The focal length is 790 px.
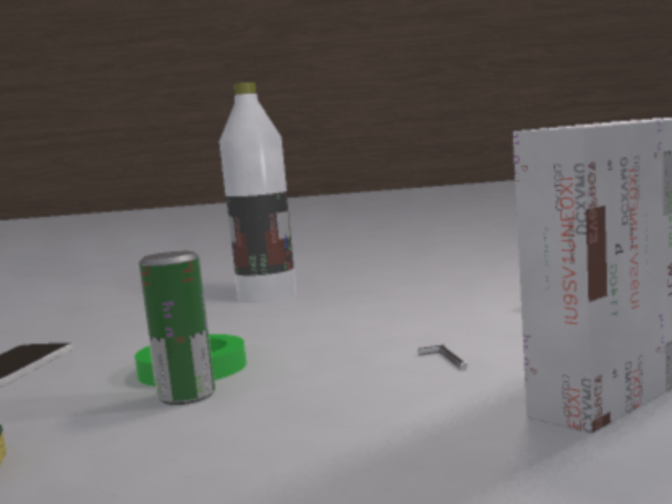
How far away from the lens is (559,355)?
0.572 meters

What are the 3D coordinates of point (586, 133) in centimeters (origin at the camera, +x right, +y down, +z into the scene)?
(17.1, -8.0, 53.2)

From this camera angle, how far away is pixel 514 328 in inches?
34.55

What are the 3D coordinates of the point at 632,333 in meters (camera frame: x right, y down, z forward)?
(0.225, 0.061, 0.588)

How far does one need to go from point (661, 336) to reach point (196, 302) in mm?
397

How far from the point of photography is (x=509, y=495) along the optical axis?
48.0 cm

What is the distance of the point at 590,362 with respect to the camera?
0.552 meters

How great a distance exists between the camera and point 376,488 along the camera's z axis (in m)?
0.508

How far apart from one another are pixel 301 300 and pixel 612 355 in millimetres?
624

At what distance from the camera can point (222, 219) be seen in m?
2.533

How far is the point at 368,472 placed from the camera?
1.754ft

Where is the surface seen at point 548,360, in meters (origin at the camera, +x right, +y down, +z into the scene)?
(0.158, 0.081, 0.580)

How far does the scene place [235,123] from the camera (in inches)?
44.52

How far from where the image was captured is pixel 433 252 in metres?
1.486
